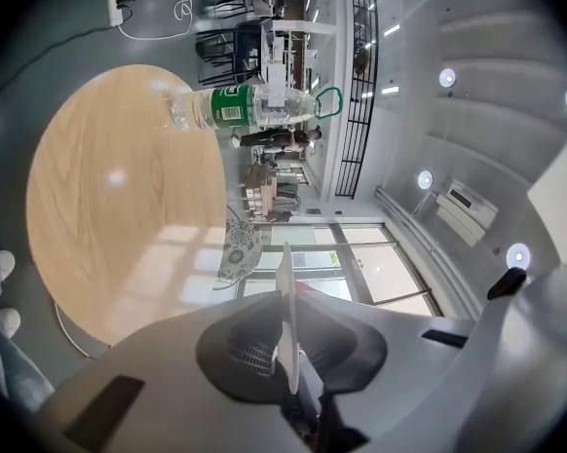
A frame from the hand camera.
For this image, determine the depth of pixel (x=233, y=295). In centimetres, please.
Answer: 254.2
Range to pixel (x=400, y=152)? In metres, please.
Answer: 3.484
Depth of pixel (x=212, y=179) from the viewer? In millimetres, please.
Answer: 435
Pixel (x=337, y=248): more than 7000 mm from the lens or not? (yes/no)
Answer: no
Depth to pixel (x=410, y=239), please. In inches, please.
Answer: 122.9
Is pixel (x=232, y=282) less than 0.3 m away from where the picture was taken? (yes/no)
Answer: no
